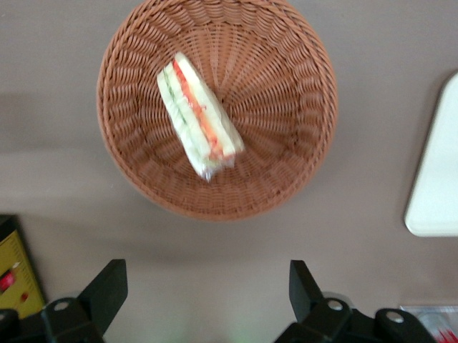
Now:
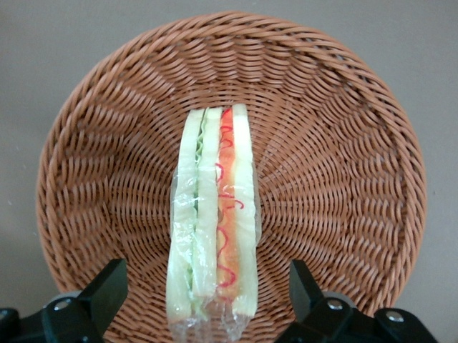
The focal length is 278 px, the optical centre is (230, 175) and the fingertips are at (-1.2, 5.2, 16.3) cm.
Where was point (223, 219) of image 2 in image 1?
[200, 120]
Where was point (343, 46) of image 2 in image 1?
out of view
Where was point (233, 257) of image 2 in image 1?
[212, 133]
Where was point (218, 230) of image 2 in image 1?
[201, 126]
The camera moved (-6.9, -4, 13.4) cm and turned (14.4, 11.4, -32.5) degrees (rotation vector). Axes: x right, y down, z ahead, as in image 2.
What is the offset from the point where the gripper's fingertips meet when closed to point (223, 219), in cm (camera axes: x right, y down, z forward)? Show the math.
In image 1: (200, 120)
Lens distortion: small
Corrected for the turn = (200, 120) rotated by (-14.4, -11.4, 32.5) degrees = (162, 163)
Parallax in x = 162 − 223 = -61 px
Pixels from centre = 162 − 230 = -68 px
Depth = (focal length × move right − pixels from centre × move ahead) ÷ parallax = (278 × (-6.9) − (-68) × 13.4) ÷ (-61) = (-1918.2 − (-911.2)) ÷ (-61) = -1007 ÷ (-61) = 16.5 cm
Right of the camera = (x − centre x) × depth ÷ focal length = (223 − 230) × 16.5 ÷ 278 = -0.4 cm
Down from the camera = (y − centre y) × depth ÷ focal length = (219 − 175) × 16.5 ÷ 278 = 2.6 cm
From the fingertips = (right, down, depth) − fingertips = (-0.4, 2.6, 16.5) − (-1.2, 5.2, 16.3) = (0.8, -2.6, 0.2) cm
Between the fingers? no
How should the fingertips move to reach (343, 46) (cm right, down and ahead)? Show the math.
In image 1: out of view, so can't triangulate
Depth by eye ≈ 18.8 cm
Right of the camera = (x − centre x) × depth ÷ focal length = (343 − 230) × 18.8 ÷ 278 = 7.6 cm
Down from the camera = (y − centre y) × depth ÷ focal length = (46 − 175) × 18.8 ÷ 278 = -8.7 cm
From the fingertips = (right, down, depth) − fingertips = (7.6, -8.7, 18.8) − (-1.2, 5.2, 16.3) = (8.8, -13.9, 2.5) cm
Between the fingers? no
